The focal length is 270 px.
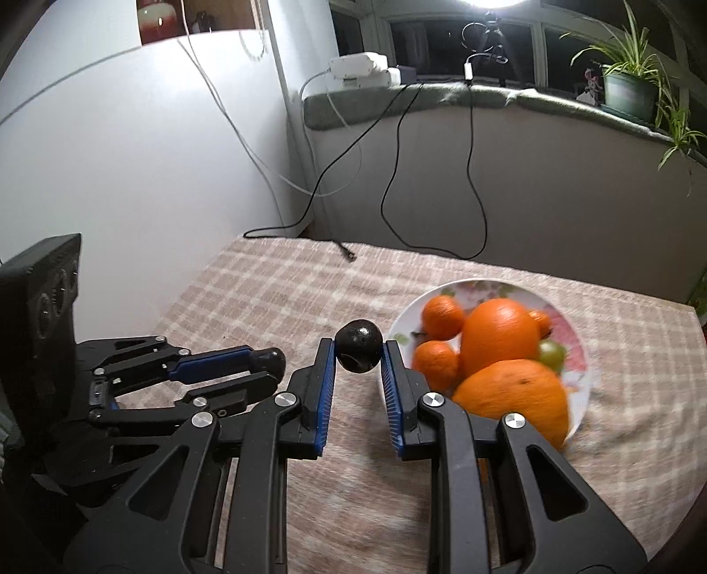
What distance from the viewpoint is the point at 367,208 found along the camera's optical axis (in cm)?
62.6

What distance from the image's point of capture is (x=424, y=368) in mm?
181

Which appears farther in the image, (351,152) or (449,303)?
(351,152)

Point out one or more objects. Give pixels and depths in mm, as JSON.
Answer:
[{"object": "green fruit", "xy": [551, 353], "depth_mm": 167}, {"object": "flowered plate", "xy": [575, 375], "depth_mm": 156}]

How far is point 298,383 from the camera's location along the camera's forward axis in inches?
3.56

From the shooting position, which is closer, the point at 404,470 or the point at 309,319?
the point at 404,470

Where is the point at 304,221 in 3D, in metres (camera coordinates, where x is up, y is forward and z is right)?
(0.148, 0.682, -0.131)

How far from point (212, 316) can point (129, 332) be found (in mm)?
155

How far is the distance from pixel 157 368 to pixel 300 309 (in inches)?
7.17

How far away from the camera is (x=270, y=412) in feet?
0.23

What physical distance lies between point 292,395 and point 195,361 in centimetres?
10.0

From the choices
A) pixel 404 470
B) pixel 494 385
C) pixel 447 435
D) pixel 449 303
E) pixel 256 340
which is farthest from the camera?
pixel 256 340

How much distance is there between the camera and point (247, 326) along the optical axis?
29.3cm

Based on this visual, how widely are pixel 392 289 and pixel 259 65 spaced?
20.70 inches

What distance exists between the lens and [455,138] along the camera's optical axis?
437 millimetres

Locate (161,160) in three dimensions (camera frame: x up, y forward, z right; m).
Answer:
(0.179, 0.303, -0.290)

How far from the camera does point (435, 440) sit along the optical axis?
6.6 centimetres

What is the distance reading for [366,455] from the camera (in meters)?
0.17
